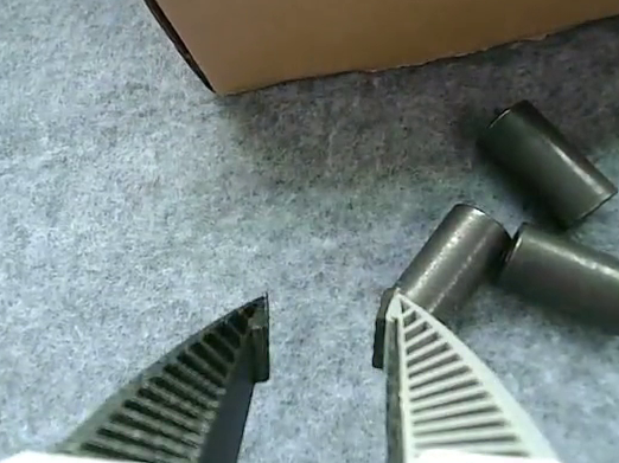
Depth reading at the grey carpet at (58, 159)? approximately 6.4 inches
please estimate depth for point (387, 246) approximately 5.7 inches
How far away does point (228, 236) sit from the point where this was shot? approximately 5.9 inches
